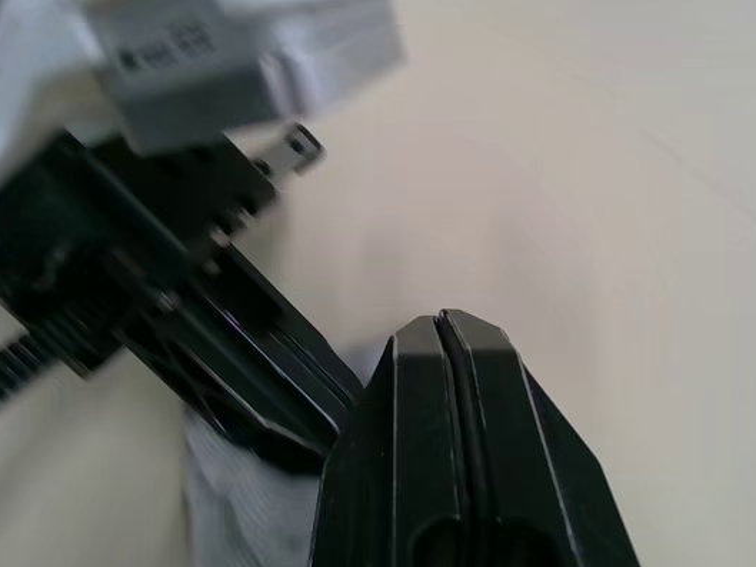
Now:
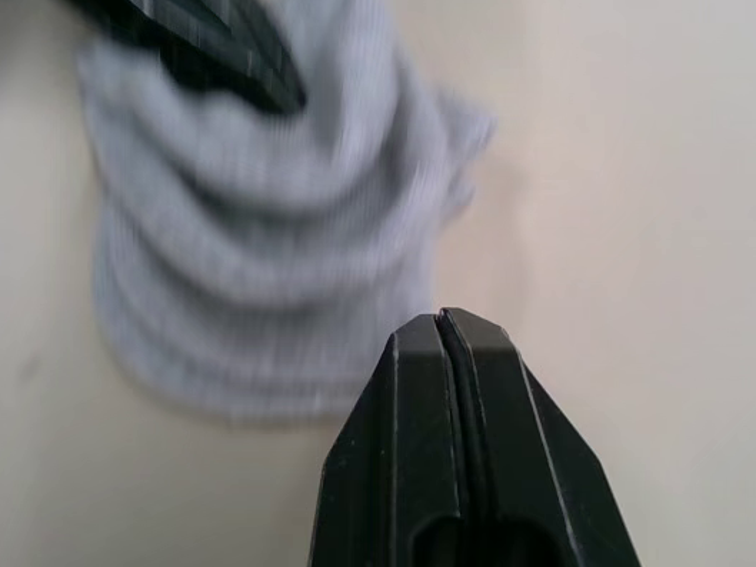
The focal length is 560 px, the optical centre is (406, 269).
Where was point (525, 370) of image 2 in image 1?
on the gripper
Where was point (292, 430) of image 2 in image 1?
out of view
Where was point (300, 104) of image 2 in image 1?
hidden
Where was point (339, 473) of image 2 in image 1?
on the gripper
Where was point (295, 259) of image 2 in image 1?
out of view
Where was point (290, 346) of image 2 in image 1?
out of view
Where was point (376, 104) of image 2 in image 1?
hidden
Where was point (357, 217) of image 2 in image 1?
out of view
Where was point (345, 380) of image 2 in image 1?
out of view
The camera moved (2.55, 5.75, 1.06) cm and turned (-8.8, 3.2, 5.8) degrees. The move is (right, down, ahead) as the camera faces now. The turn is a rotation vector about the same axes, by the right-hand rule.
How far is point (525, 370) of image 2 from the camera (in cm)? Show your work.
Same point in image 1: it moves with the camera, so can't triangulate
Depth by eye ≈ 7.1 cm
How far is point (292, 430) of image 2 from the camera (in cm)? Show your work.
Same point in image 1: out of view, so can't triangulate
Depth by eye ≈ 10.0 cm
